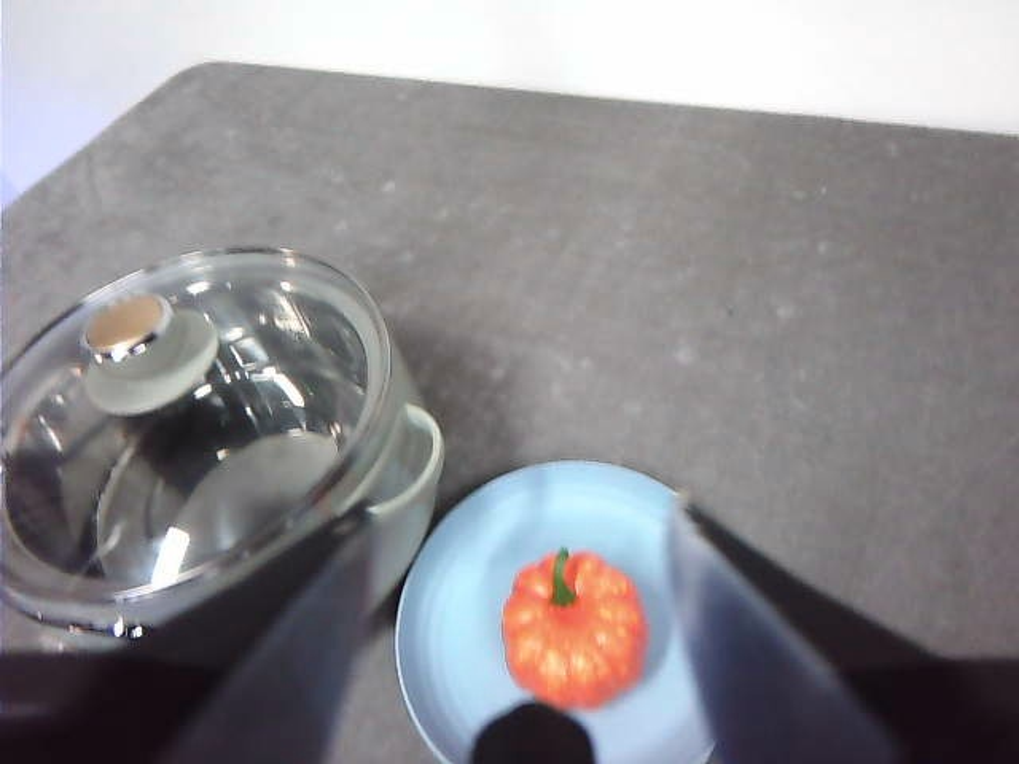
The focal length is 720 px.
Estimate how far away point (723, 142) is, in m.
0.71
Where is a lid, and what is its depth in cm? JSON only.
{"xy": [223, 448], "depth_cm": 51.8}
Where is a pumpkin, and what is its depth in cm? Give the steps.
Position in the image: (575, 627)
Edges: (502, 630), (647, 630)
Span in pixels = 647 - 502 = 145 px
True span: about 7.5 cm
Depth = focal length * true span / span in pixels = 720 * 7.5 / 145 = 37.2 cm
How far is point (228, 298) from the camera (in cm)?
46.6
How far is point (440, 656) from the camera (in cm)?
41.7
